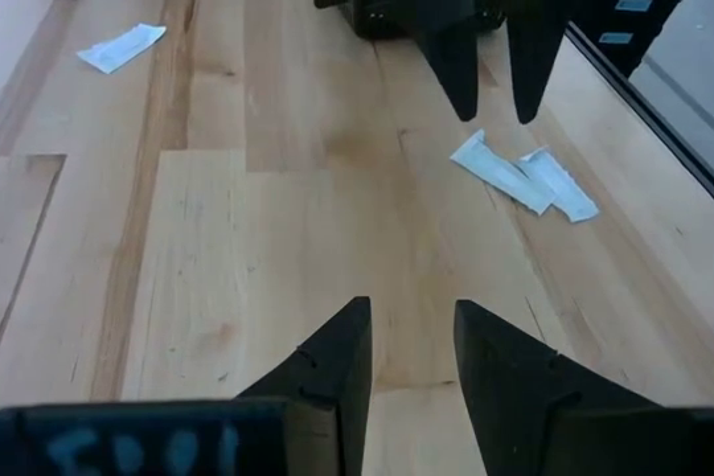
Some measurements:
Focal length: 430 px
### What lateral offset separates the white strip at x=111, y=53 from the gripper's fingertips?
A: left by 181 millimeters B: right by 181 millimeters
A

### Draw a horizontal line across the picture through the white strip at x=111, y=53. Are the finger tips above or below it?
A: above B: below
B

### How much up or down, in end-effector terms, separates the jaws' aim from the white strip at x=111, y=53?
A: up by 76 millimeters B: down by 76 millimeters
A

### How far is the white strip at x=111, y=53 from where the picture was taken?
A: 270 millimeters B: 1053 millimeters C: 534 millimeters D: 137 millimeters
A

